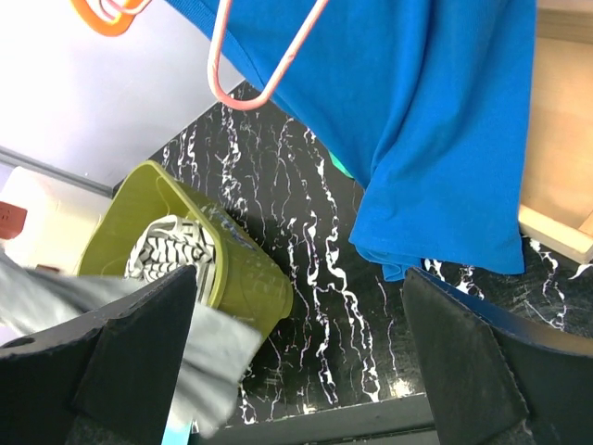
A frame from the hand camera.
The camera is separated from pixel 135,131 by 93.4 cm.
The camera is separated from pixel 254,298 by 47.7 cm.
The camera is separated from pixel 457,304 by 9.9 cm.
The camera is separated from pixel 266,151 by 71.1 cm.
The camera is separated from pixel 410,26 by 31.3 cm.
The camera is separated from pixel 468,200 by 38.7 cm.
